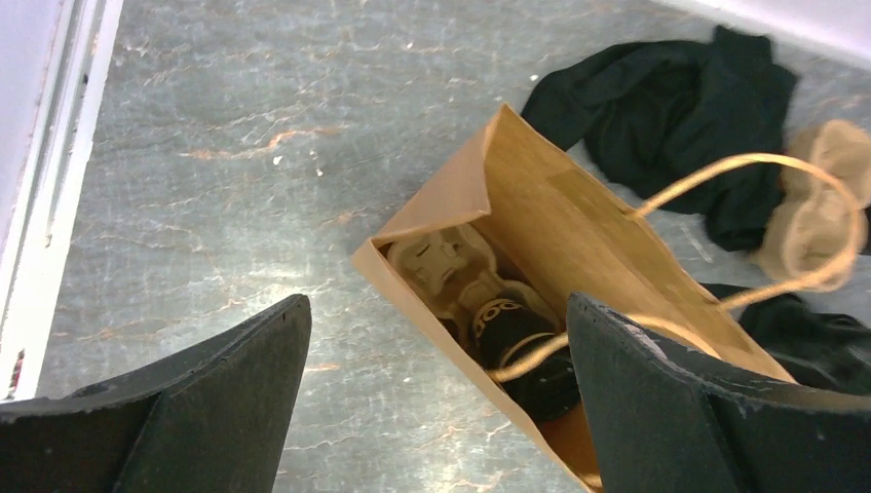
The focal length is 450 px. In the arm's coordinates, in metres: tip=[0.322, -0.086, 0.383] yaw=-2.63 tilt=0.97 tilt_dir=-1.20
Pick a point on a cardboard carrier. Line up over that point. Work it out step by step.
Cardboard carrier: at (442, 257)
Spot straight below the gripper: (375, 288)
Gap right in the image ≈ 0.074 m
Gap up in the image ≈ 0.035 m
Image right, in the arm's axes = (cos(yaw), sin(yaw)) = (cos(-2.63), sin(-2.63)) = (-0.872, -0.490)
Image up, in the arm's axes = (-sin(yaw), cos(yaw)) = (0.490, -0.872)
Move = gap right · image right + gap up · image up = 0.074 · (-0.872, -0.490) + 0.035 · (0.490, -0.872) = (-0.047, -0.067) m
Goal = tip + move = (0.322, -0.086) + (-0.047, -0.067) = (0.275, -0.153) m
Length of the move = √((-0.047)² + (-0.067)²) = 0.082 m
Lined up already (within 0.02 m)? 0.082 ≥ 0.02, so no
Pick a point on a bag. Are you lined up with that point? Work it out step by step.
Bag: at (575, 236)
Spot straight below the gripper: (375, 288)
Gap right in the image ≈ 0.124 m
Gap up in the image ≈ 0.038 m
Image right, in the arm's axes = (cos(yaw), sin(yaw)) = (cos(-2.63), sin(-2.63)) = (-0.872, -0.490)
Image up, in the arm's axes = (-sin(yaw), cos(yaw)) = (0.490, -0.872)
Move = gap right · image right + gap up · image up = 0.124 · (-0.872, -0.490) + 0.038 · (0.490, -0.872) = (-0.090, -0.094) m
Goal = tip + move = (0.322, -0.086) + (-0.090, -0.094) = (0.232, -0.180) m
Length of the move = √((-0.090)² + (-0.094)²) = 0.130 m
Lined up (within 0.02 m)? 0.130 ≥ 0.02, so no
